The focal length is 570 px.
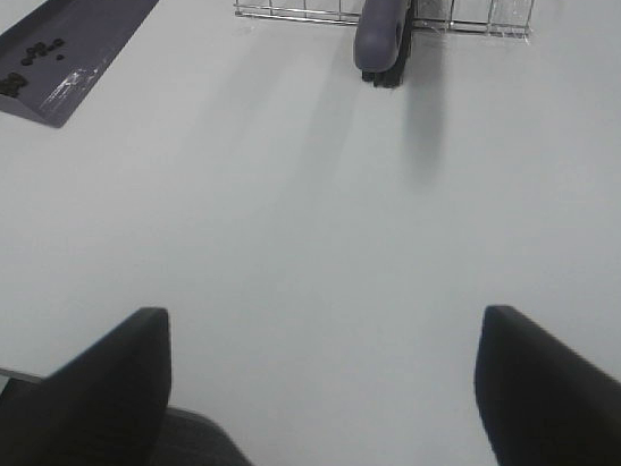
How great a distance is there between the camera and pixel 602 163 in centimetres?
43.8

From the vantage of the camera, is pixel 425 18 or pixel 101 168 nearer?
pixel 101 168

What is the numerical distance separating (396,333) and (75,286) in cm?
22.3

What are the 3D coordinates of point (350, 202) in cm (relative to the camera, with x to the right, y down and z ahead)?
(3.0, -2.3, 43.0)

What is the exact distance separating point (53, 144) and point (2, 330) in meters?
0.171

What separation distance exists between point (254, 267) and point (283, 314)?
0.043 metres

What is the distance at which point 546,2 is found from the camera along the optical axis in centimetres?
56.7

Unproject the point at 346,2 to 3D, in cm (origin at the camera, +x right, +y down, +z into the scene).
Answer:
(3.8, -24.4, 58.8)

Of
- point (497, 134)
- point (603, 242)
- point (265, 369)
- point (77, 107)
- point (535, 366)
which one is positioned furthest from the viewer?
point (77, 107)

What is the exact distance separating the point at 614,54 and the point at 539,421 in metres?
0.522

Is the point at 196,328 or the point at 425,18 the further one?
the point at 425,18

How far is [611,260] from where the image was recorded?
0.388 metres

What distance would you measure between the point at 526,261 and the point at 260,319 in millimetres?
185

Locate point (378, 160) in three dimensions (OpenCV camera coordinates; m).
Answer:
(0.055, -0.059, 0.454)

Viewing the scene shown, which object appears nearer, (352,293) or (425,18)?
(352,293)

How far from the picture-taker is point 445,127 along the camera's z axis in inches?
18.56

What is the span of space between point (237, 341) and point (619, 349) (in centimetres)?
23.6

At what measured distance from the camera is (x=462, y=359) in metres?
0.354

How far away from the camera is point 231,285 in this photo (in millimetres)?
395

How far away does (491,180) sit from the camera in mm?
435

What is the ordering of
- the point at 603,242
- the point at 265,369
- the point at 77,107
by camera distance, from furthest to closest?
1. the point at 77,107
2. the point at 603,242
3. the point at 265,369

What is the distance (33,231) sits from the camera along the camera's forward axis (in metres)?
0.433

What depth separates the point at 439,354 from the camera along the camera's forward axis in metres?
0.357
